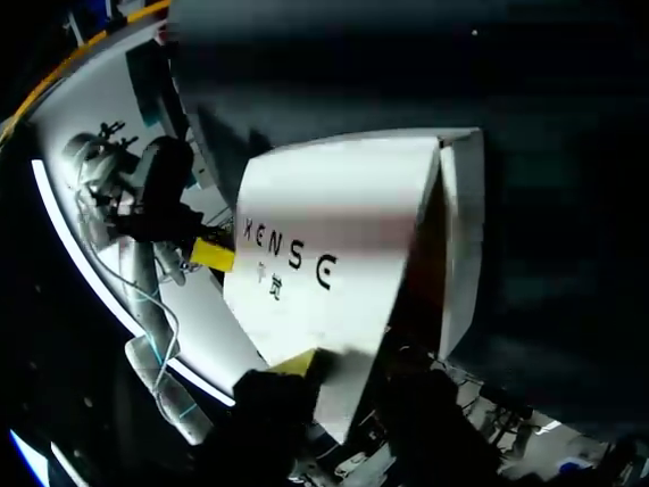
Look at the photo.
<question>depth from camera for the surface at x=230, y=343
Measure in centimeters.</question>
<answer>Approx. 329 cm.</answer>
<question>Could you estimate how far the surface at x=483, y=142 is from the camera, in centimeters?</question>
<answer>Approx. 8 cm.</answer>
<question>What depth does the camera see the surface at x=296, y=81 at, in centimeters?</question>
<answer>Approx. 16 cm.</answer>
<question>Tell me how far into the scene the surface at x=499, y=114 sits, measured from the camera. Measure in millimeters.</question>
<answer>Approx. 71 mm.</answer>
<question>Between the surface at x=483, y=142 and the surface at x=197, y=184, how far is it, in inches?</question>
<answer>Approx. 114 in.</answer>
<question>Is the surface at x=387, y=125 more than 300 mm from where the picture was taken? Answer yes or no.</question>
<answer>No.</answer>
